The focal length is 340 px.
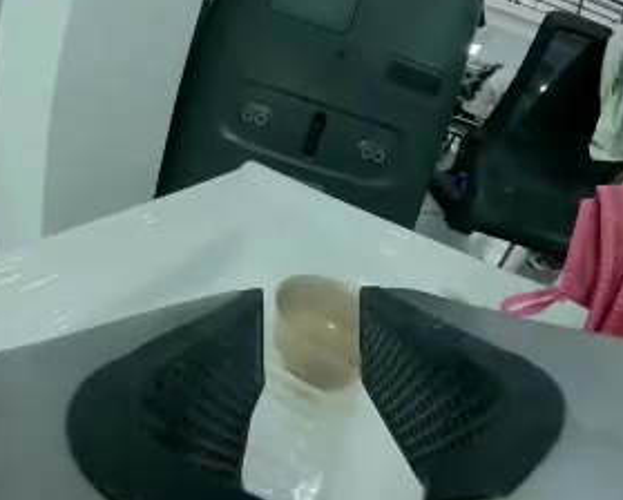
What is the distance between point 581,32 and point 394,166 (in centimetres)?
55.4

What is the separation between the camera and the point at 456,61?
0.558m

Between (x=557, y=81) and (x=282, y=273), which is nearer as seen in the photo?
(x=282, y=273)

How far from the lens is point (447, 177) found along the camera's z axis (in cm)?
104.1

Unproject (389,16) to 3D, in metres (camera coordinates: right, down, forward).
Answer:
(0.145, -0.403, 0.489)

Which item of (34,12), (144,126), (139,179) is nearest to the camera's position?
(34,12)

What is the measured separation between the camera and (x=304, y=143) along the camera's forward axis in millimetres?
608

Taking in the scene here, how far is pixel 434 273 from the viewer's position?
42.1 cm

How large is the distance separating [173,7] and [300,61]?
23.9 cm

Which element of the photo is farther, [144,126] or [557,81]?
[557,81]

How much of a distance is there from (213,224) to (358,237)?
179mm

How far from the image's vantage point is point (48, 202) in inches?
16.06

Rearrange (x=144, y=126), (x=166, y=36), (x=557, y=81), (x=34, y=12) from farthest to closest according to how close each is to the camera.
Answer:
(x=557, y=81), (x=144, y=126), (x=166, y=36), (x=34, y=12)

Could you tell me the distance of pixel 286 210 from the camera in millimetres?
439

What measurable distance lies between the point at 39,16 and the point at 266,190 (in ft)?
1.267

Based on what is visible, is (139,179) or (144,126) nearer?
(144,126)

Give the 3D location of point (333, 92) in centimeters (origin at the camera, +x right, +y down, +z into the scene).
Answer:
(4.2, -27.9, 55.8)

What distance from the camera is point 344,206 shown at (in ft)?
1.506

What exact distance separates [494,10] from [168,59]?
6.135 metres

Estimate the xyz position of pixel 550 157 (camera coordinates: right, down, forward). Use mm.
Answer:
(666, -213, 803)

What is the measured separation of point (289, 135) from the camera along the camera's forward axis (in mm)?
598

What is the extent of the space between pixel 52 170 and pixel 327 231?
37.9 cm

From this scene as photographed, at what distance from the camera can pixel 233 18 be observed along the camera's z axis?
501 millimetres
